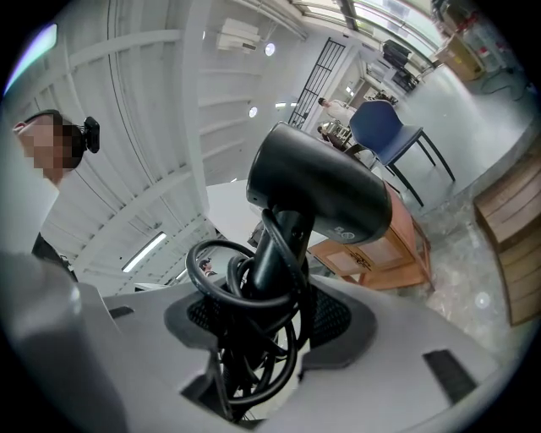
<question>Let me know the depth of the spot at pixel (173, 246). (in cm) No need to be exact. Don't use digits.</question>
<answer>Three hundred twenty centimetres.</answer>
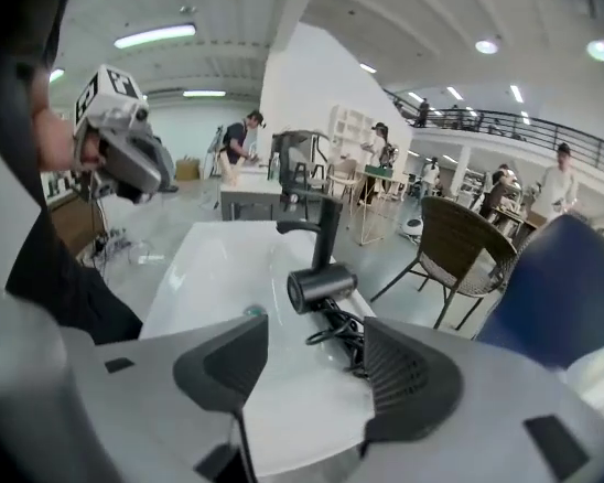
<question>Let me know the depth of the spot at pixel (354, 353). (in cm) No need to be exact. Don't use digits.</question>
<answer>Nineteen centimetres.</answer>
